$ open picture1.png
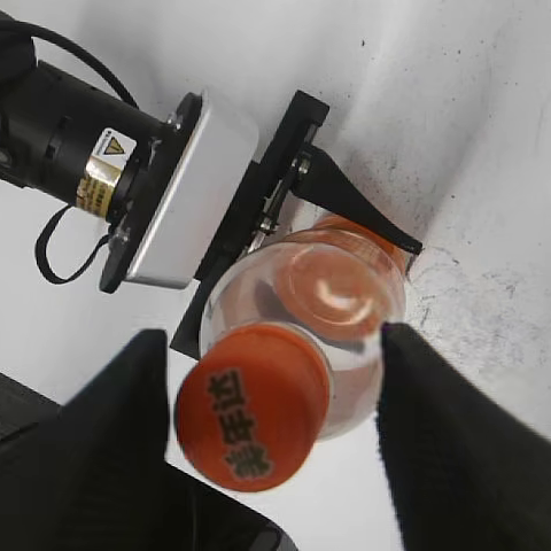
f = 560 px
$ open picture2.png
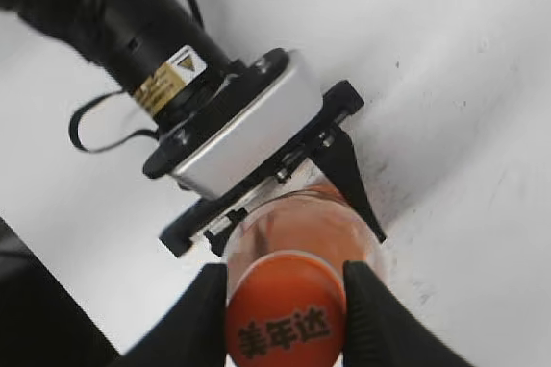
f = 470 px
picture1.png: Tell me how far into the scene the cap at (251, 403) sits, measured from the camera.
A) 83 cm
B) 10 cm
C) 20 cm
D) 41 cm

B

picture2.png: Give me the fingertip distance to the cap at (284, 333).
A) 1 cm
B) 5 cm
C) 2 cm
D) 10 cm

C

